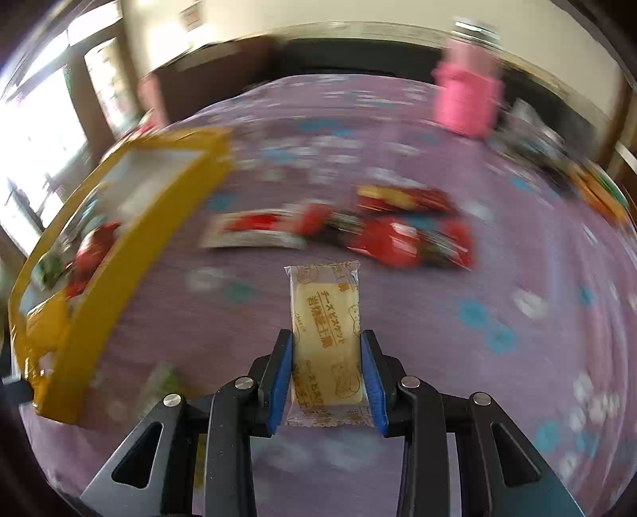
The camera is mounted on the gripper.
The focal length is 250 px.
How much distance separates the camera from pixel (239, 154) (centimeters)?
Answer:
The camera is 24.4 cm from pixel (239, 154).
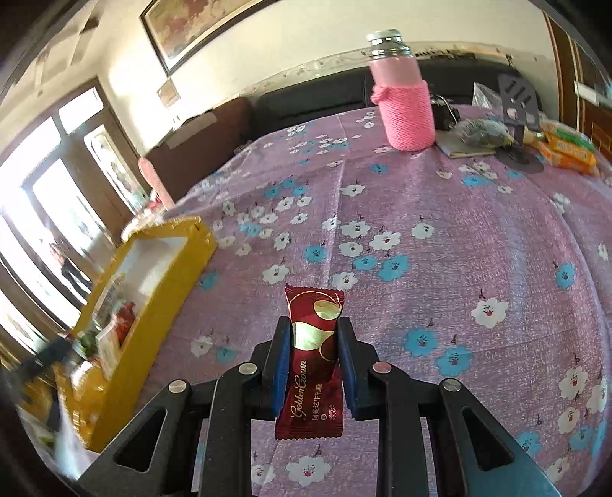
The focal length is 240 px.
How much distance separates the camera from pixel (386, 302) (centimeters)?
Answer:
The camera is 16.0 cm from pixel (386, 302).
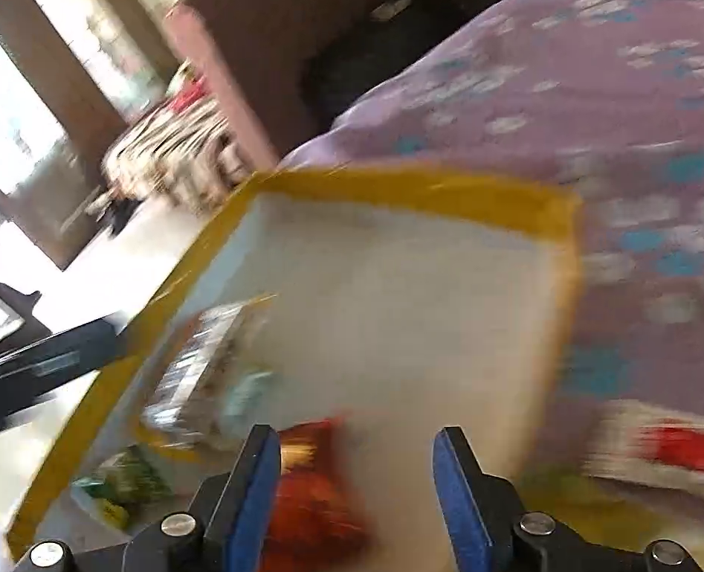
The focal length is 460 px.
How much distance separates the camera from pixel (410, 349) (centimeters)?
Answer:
The camera is 21.7 cm from pixel (410, 349).
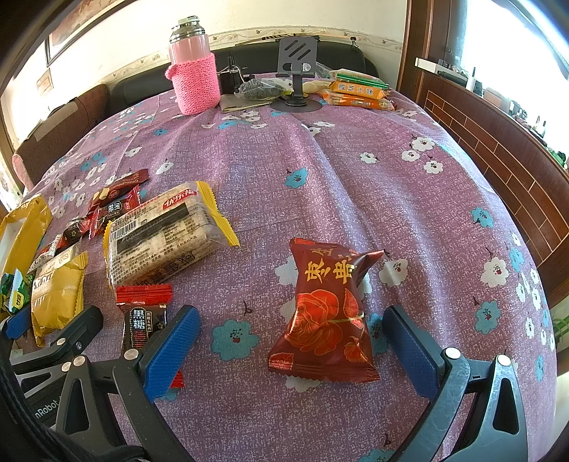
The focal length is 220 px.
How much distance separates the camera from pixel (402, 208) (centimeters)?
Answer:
The camera is 15.3 cm from pixel (402, 208).
